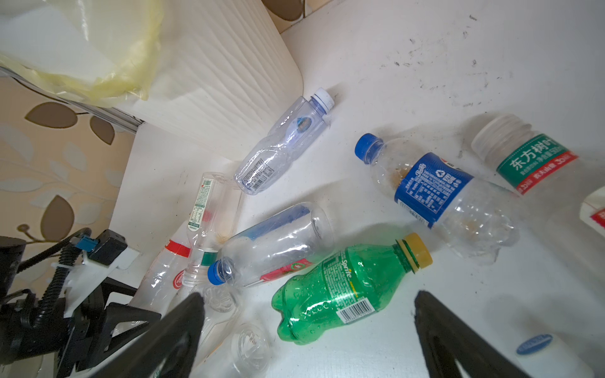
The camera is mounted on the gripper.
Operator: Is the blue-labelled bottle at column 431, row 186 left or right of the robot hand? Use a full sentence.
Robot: To grasp the blue-labelled bottle at column 431, row 186, the jaws have to slide right.
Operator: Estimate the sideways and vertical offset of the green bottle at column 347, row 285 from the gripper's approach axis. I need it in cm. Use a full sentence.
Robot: To line the gripper up with the green bottle at column 347, row 285 in its own frame, it should move 4 centimetres right and 8 centimetres down.
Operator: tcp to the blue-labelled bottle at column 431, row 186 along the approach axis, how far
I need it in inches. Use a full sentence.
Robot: Along where the gripper points, the separation between its tips and the blue-labelled bottle at column 431, row 186 is 4 inches.
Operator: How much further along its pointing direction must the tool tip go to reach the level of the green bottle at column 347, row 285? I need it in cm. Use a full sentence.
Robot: The green bottle at column 347, row 285 lies ahead of the gripper tips, along the gripper axis, by 7 centimetres.
